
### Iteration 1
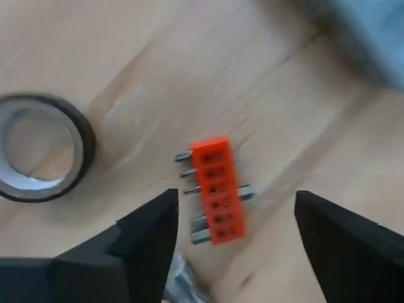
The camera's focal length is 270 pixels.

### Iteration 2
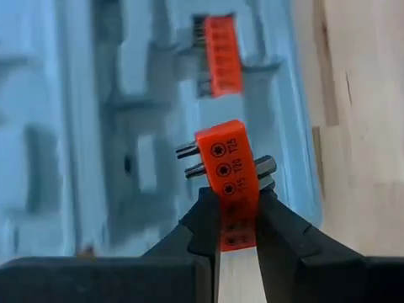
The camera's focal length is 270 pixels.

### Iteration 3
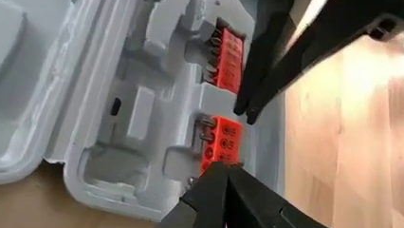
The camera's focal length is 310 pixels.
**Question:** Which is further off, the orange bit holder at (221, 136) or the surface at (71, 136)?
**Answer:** orange bit holder at (221, 136)

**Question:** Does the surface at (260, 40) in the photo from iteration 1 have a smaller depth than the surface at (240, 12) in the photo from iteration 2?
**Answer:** Yes.

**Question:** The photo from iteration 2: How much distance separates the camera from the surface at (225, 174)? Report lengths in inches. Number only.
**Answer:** 4

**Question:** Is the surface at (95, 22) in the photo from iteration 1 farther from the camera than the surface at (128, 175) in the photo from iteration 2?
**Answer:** No.

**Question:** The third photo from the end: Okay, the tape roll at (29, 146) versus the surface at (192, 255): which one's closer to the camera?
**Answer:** tape roll at (29, 146)

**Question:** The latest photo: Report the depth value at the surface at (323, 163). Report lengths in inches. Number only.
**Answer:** 10

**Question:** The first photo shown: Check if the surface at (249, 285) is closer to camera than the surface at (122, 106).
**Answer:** No.

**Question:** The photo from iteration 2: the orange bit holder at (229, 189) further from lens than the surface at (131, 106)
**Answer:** No.

